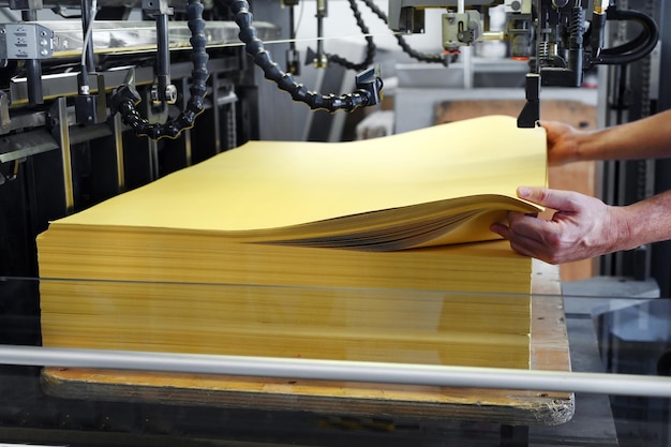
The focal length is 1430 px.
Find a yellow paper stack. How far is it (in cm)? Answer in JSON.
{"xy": [308, 253], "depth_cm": 201.9}
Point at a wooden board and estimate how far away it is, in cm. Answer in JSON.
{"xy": [351, 390], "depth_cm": 190.3}
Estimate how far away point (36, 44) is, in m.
2.024
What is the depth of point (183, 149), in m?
2.932
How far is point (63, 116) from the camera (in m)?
2.233
